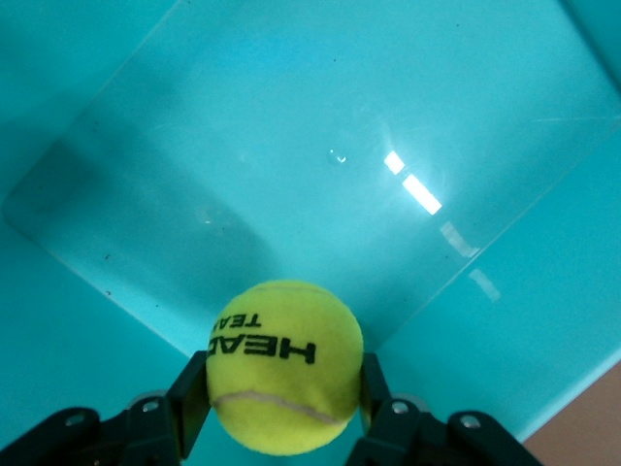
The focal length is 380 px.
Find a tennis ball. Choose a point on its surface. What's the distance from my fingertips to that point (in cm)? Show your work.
Where the fingertips would meet: pixel (287, 371), depth ≈ 16.4 cm
Tennis ball: pixel (285, 349), depth ≈ 12.5 cm
Ahead = object depth − fingertip depth = 12.5 − 16.4 = -3.9 cm
Right of the fingertips ≈ 0.2 cm
Down from the fingertips ≈ -2.2 cm
Total distance = √(ahead² + right² + down²) = √((-3.9)² + 0.2² + (-2.2)²) = 4.5 cm
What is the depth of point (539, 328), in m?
0.176
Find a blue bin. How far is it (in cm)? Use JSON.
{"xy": [410, 157], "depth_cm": 22.1}
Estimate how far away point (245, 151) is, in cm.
20.8
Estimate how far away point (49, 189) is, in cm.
19.9
